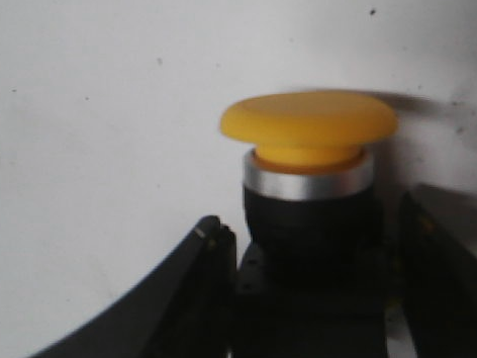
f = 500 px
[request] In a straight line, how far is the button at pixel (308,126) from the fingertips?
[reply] 3 cm
